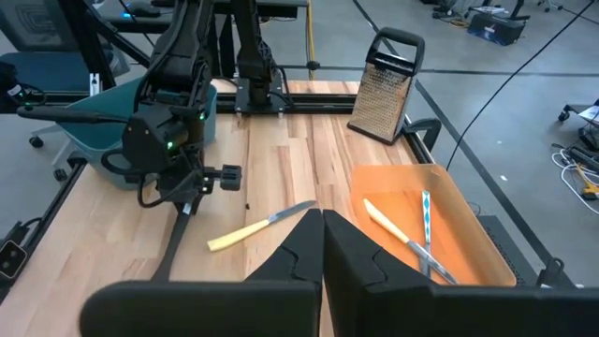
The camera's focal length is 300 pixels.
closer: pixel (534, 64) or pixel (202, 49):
pixel (202, 49)
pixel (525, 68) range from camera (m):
3.24
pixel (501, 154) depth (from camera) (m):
2.15
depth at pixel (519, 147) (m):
2.23
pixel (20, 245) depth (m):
0.47
